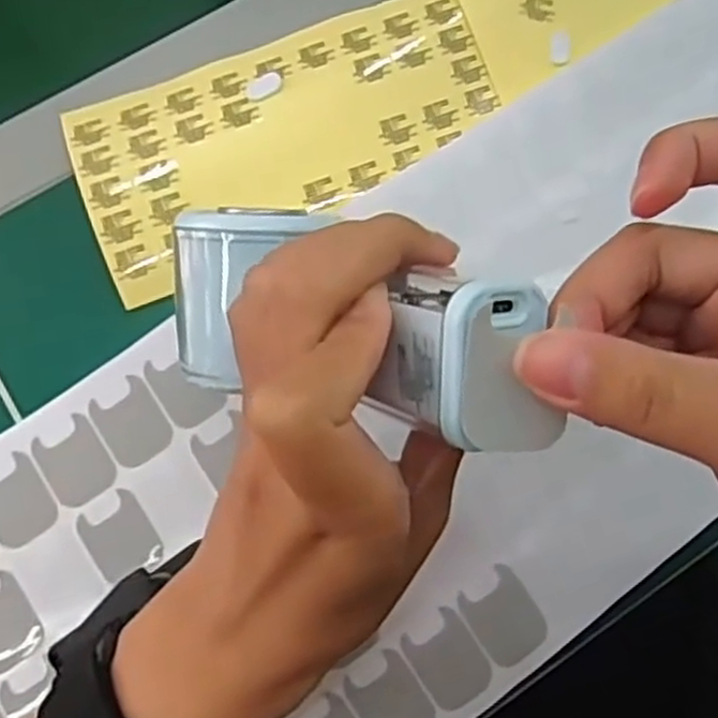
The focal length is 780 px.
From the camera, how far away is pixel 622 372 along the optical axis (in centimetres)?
15.9

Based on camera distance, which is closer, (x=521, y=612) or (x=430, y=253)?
(x=430, y=253)

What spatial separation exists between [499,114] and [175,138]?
150 millimetres

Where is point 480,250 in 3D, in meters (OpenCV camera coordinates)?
(0.053, -0.047, 0.324)

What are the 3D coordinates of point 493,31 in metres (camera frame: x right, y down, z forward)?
(0.067, -0.161, 0.367)

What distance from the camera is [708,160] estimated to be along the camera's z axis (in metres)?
0.18

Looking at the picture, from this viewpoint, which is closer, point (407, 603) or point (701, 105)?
point (407, 603)

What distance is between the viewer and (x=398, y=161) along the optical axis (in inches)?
14.27

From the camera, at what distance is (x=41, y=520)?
0.34 m

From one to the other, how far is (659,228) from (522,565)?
16.4cm

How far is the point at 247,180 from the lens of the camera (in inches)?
14.26

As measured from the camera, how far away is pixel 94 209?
36.2cm

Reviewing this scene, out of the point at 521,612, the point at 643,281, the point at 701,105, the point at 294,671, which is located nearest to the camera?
the point at 643,281

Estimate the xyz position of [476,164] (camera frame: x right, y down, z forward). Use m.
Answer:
(0.053, -0.086, 0.335)

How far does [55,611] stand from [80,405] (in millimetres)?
79

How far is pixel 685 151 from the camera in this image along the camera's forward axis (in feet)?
0.58

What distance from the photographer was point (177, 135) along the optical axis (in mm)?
367

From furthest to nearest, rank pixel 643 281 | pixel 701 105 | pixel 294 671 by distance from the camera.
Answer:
1. pixel 701 105
2. pixel 294 671
3. pixel 643 281

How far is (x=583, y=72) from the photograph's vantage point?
35.5 cm

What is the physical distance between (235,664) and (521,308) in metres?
0.13

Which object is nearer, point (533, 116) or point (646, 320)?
point (646, 320)

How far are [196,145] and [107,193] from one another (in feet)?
0.15

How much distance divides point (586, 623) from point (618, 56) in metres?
0.26
